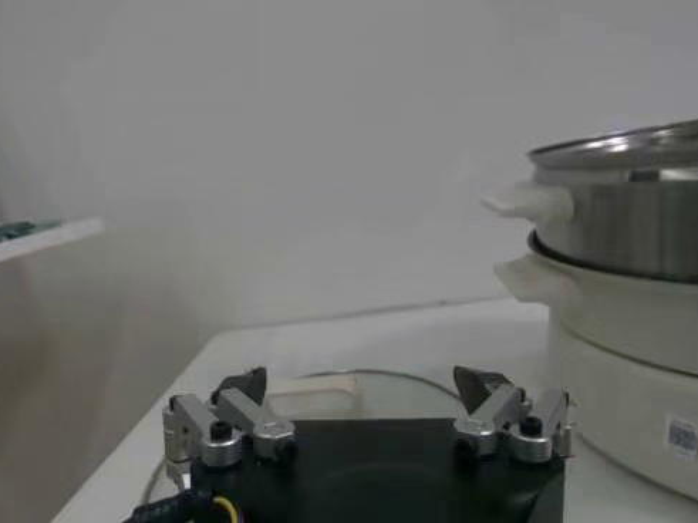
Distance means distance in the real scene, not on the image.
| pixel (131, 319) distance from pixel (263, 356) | 273mm. |
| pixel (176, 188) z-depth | 684mm. |
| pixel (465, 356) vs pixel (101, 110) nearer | Pixel (465, 356). |
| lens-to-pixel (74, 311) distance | 741mm. |
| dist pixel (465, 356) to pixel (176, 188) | 468mm. |
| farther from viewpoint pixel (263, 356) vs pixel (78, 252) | Pixel (78, 252). |
